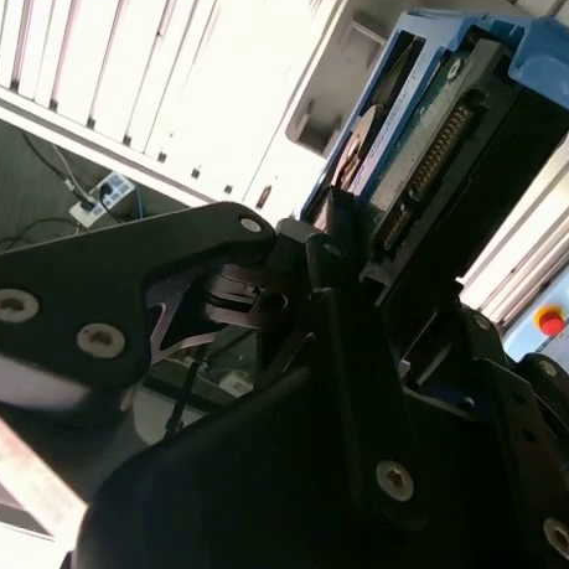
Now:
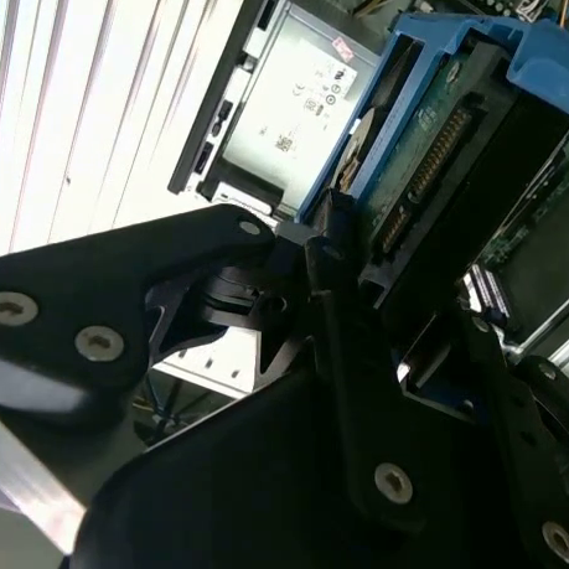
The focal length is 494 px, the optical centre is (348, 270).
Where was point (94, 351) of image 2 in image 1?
on the gripper
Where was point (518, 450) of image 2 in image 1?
on the gripper
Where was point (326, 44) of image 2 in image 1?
out of view
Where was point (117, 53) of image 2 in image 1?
out of view
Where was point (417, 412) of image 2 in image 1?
on the gripper
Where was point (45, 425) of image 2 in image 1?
on the gripper
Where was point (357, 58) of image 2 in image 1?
out of view
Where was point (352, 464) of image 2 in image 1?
on the gripper
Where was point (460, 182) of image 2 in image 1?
on the gripper
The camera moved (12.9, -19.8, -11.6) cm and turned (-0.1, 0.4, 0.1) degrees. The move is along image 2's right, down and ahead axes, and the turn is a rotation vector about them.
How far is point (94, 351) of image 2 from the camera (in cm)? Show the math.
Match in image 1: it moves with the camera, so can't triangulate
Depth ≈ 6.7 cm
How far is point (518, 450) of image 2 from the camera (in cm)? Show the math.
Match in image 1: it moves with the camera, so can't triangulate
Depth ≈ 8.1 cm
